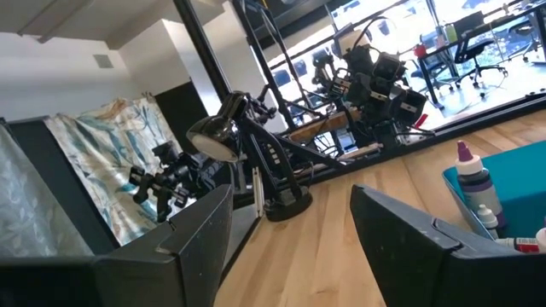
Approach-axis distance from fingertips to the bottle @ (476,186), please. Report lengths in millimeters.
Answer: about 206 millimeters
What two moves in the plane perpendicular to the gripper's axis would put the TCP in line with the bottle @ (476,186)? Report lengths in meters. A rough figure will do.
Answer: right 0.24 meters / down 0.10 meters
